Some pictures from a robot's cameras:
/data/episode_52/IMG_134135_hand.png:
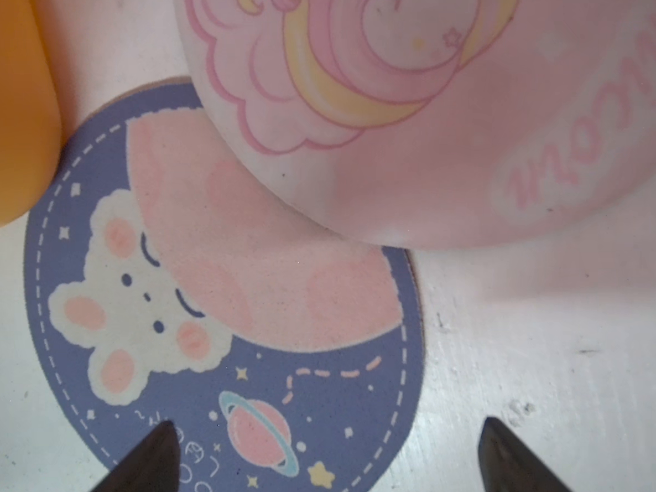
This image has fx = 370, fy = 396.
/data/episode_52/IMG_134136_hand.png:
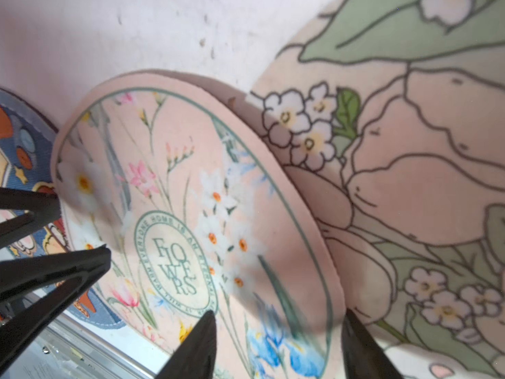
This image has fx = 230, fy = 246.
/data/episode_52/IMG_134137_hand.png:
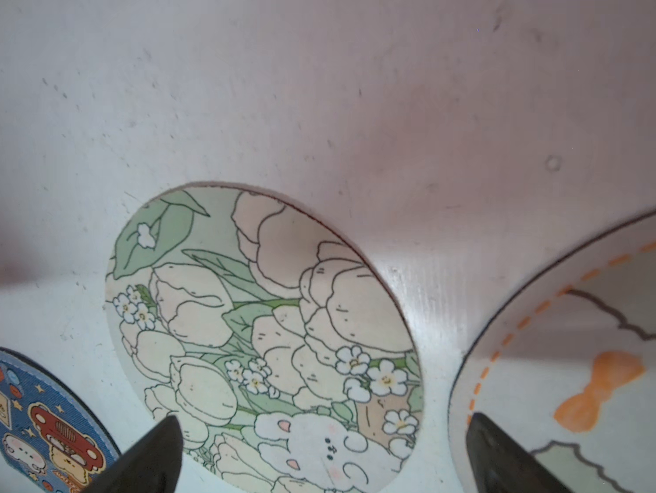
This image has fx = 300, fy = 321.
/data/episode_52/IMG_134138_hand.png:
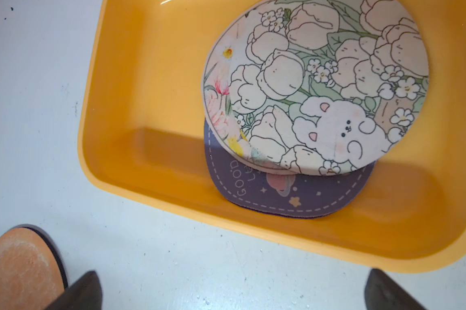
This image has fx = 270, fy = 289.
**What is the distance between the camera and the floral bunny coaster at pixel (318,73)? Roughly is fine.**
Somewhere near 0.25 meters.

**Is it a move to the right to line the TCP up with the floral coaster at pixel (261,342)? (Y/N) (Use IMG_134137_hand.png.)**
N

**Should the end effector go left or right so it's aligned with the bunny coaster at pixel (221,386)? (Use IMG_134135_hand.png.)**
Left!

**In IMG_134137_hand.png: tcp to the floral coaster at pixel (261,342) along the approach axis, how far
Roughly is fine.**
0.05 meters.

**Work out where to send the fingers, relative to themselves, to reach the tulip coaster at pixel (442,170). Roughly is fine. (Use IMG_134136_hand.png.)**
About 0.05 meters right, 0.06 meters up and 0.00 meters forward.

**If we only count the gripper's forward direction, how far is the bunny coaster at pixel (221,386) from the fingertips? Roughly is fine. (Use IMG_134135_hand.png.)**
Around 0.05 meters to go.

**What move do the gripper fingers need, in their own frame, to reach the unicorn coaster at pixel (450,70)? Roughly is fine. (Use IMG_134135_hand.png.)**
The move is 0.03 meters right, 0.08 meters up and 0.06 meters forward.

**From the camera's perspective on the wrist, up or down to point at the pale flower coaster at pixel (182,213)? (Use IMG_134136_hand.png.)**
Up, in the image.

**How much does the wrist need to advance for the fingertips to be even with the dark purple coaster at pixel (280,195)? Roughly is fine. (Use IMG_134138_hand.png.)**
Roughly 0.14 meters.

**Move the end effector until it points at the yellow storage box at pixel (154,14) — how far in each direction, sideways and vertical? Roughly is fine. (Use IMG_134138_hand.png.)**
0.12 meters left and 0.06 meters up.

